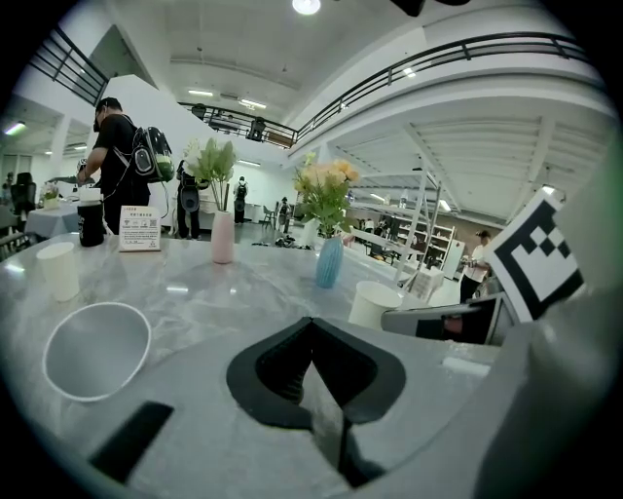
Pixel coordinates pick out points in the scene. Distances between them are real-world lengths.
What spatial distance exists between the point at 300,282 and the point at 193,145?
1.305ft

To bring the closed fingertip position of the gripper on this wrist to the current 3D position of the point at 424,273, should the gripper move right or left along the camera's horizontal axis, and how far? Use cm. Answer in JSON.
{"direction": "right", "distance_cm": 152.0}

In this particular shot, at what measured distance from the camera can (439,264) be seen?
437.6 cm

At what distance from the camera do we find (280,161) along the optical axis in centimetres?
439.2

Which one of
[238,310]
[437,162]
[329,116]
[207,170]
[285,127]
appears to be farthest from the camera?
[285,127]

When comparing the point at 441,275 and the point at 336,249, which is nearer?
the point at 336,249

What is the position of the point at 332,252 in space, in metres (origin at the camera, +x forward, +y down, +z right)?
(0.311, 0.017, 0.045)

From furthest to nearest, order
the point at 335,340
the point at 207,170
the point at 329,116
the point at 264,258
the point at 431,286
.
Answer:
the point at 329,116, the point at 431,286, the point at 264,258, the point at 207,170, the point at 335,340

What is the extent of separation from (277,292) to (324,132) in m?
3.422

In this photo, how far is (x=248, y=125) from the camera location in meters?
3.775

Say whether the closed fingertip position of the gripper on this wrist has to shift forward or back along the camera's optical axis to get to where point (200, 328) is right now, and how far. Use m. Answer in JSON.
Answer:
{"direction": "forward", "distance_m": 0.036}

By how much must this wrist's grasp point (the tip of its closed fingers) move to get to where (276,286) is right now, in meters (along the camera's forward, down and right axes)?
(0.189, 0.033, -0.080)

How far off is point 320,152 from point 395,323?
131.93 inches

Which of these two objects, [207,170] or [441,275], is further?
[441,275]

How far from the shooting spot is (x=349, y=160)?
11.325ft

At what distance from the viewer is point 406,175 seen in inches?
55.88

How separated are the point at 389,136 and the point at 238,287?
3.106 metres

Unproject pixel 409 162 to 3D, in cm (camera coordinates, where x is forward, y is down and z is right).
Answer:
(274.8, -190.3, 225.3)

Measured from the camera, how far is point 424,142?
1.891 meters

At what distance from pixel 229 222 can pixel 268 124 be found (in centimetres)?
590.3

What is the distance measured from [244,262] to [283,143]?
17.639 feet

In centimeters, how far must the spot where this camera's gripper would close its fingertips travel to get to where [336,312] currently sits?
16.1

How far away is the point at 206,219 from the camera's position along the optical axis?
101.32 inches

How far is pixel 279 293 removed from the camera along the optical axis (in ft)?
0.893

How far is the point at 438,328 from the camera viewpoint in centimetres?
8.2

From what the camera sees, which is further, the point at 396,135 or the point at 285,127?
the point at 285,127

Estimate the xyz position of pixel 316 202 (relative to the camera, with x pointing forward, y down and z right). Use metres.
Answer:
(0.297, -0.089, 0.012)
